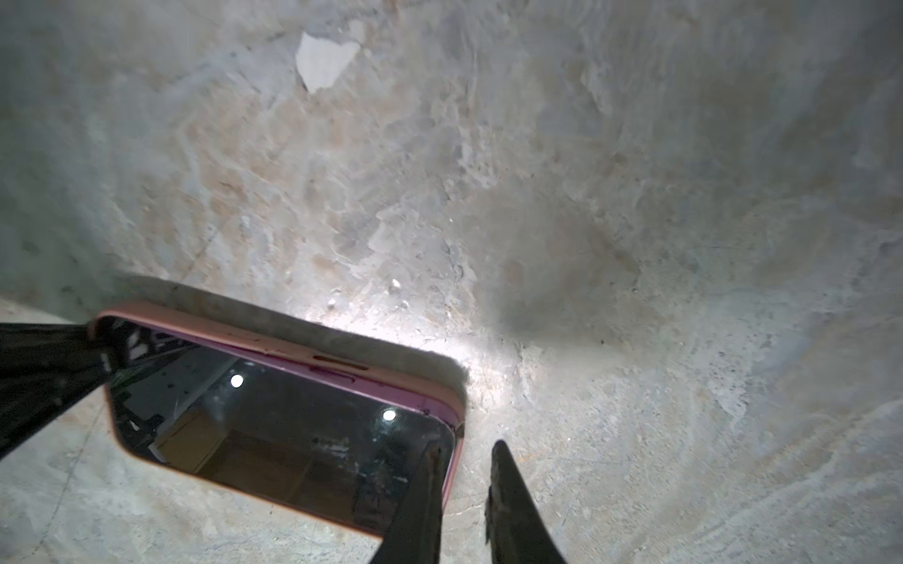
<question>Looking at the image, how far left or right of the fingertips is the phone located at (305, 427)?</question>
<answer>66mm left</answer>
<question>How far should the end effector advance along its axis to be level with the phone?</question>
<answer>32mm</answer>
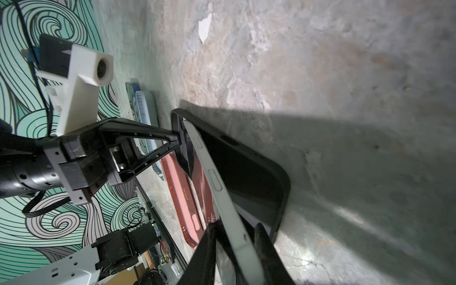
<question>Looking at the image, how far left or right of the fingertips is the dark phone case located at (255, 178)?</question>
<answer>16mm right</answer>
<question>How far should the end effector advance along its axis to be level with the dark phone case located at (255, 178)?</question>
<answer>24mm</answer>
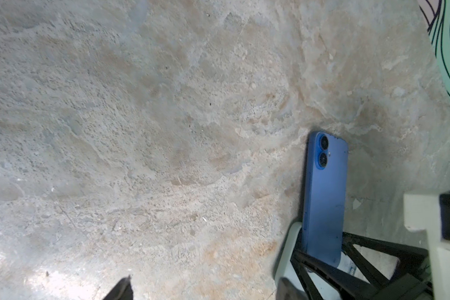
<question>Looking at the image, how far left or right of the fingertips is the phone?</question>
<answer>144mm right</answer>
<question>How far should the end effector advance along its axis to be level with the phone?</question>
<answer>162mm</answer>
